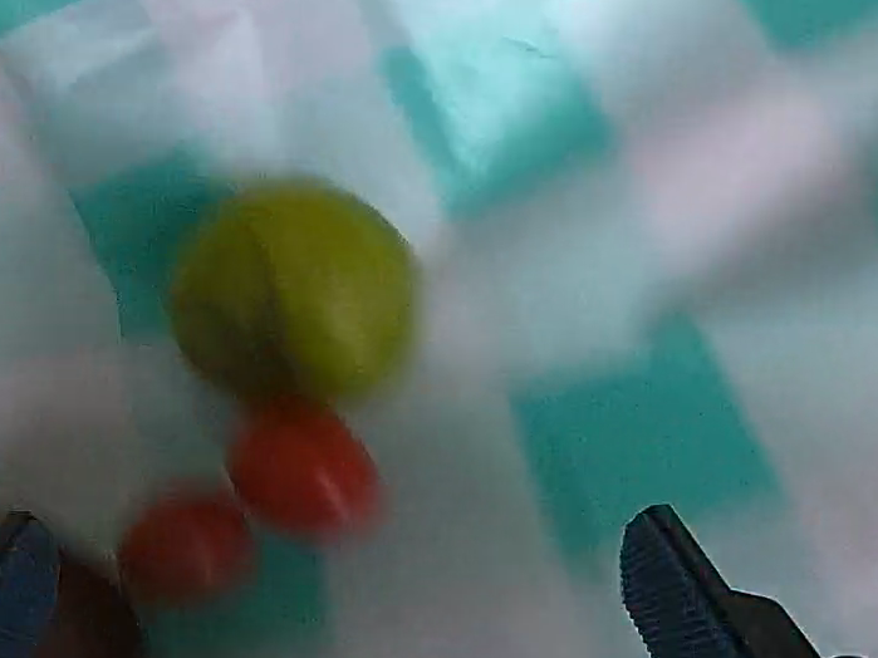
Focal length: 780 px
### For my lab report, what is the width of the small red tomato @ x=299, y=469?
About 32 mm across.

